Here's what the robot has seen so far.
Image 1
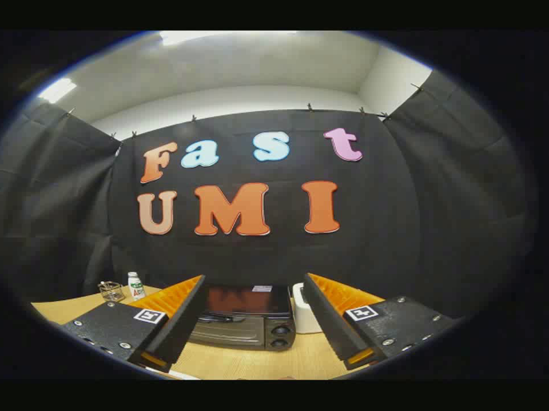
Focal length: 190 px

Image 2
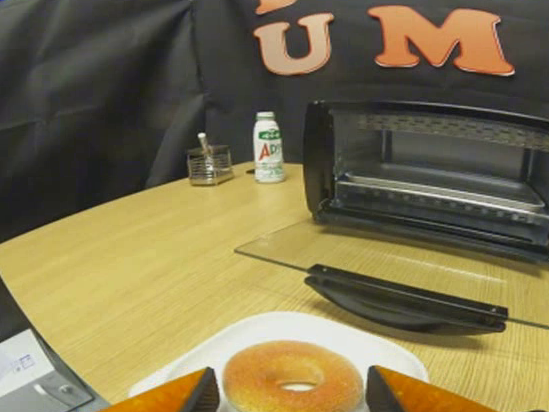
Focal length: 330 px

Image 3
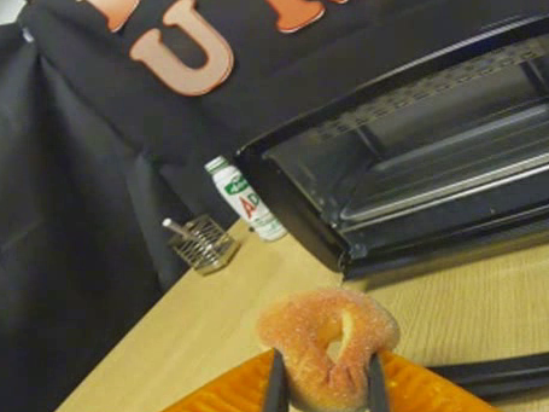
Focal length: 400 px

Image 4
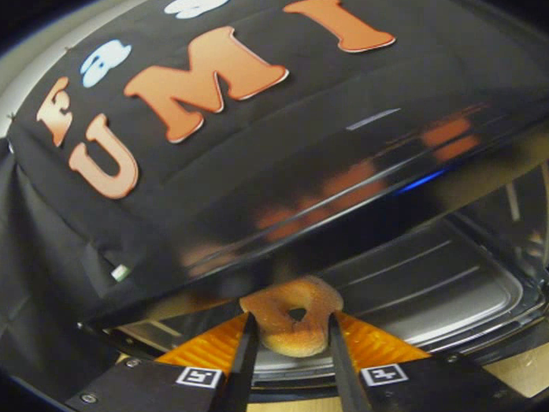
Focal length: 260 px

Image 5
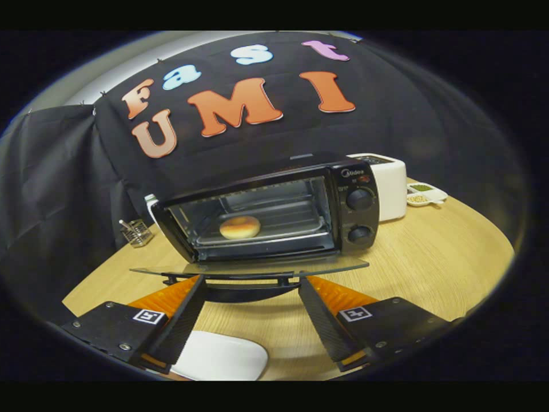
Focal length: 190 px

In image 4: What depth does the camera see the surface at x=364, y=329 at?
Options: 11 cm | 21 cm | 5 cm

11 cm

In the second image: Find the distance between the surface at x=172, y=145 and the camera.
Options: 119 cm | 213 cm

119 cm

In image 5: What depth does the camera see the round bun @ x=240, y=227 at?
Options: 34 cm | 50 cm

34 cm

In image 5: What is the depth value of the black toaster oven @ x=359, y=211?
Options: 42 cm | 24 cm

24 cm

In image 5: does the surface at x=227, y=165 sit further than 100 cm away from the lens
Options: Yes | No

No

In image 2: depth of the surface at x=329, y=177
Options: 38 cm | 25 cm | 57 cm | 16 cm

38 cm

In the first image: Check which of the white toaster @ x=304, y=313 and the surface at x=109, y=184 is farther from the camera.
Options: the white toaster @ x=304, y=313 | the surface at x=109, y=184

the surface at x=109, y=184

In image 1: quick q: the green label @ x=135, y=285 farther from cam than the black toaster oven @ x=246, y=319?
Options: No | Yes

Yes

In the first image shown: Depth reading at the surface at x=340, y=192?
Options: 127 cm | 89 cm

89 cm

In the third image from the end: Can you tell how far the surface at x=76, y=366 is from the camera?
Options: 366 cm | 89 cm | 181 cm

89 cm

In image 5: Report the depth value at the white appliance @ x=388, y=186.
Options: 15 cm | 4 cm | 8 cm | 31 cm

31 cm

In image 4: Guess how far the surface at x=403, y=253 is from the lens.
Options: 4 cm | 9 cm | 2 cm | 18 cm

18 cm

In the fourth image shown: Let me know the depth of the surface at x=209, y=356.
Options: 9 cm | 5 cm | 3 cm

9 cm

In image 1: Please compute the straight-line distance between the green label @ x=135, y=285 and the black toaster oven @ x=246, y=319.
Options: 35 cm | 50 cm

50 cm

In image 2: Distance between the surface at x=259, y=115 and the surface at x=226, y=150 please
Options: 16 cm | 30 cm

16 cm

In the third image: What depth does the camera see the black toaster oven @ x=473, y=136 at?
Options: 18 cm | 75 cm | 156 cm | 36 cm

36 cm

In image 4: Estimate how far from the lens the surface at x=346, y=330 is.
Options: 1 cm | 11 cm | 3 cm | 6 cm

11 cm

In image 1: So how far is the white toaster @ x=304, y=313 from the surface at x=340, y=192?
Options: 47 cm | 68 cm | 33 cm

68 cm

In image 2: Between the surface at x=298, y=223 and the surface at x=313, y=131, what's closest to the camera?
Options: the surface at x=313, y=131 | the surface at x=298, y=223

the surface at x=313, y=131

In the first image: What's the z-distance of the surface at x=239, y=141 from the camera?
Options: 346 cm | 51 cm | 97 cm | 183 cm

97 cm

